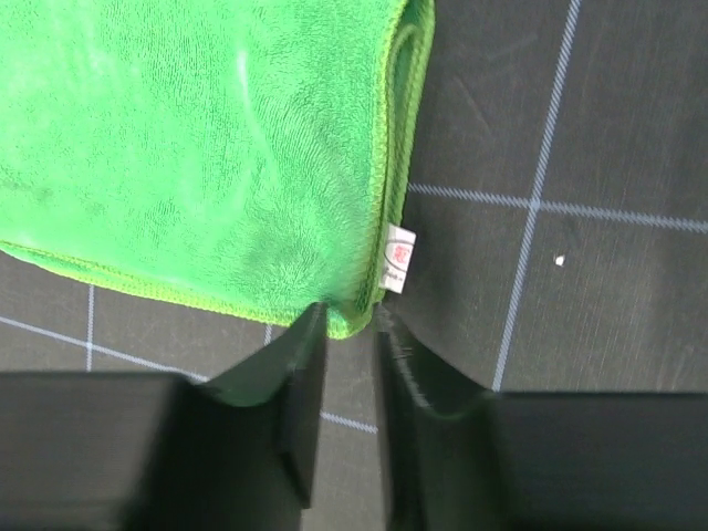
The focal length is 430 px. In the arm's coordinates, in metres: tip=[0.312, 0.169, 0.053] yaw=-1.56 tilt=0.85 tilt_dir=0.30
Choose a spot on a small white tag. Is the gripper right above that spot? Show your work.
Small white tag: pixel (399, 242)
Spot straight below the gripper: (368, 305)
Offset right in the image ≈ 0.011 m
Offset up in the image ≈ 0.025 m
Image right, in the arm's axes = (cos(yaw), sin(yaw)) = (cos(-1.56), sin(-1.56)) = (0.011, -1.000)
Image up, in the arm's axes = (-sin(yaw), cos(yaw)) = (1.000, 0.011)
Move = offset right × image right + offset up × image up = 0.011 × (0.011, -1.000) + 0.025 × (1.000, 0.011) = (0.025, -0.011) m
Target = tip + move = (0.312, 0.169) + (0.025, -0.011) = (0.337, 0.158) m
Length of the move = √(0.025² + (-0.011)²) = 0.027 m
Lined up (within 0.02 m)? 0.027 ≥ 0.02, so no
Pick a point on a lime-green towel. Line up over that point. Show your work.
Lime-green towel: pixel (205, 154)
Spot straight below the gripper: (368, 305)
Offset right in the image ≈ -0.068 m
Offset up in the image ≈ 0.062 m
Image right, in the arm's axes = (cos(yaw), sin(yaw)) = (cos(-1.56), sin(-1.56)) = (0.011, -1.000)
Image up, in the arm's axes = (-sin(yaw), cos(yaw)) = (1.000, 0.011)
Move = offset right × image right + offset up × image up = -0.068 × (0.011, -1.000) + 0.062 × (1.000, 0.011) = (0.061, 0.069) m
Target = tip + move = (0.312, 0.169) + (0.061, 0.069) = (0.373, 0.238) m
Length of the move = √(0.061² + 0.069²) = 0.092 m
Lined up before moving (within 0.02 m)? 0.092 ≥ 0.02, so no
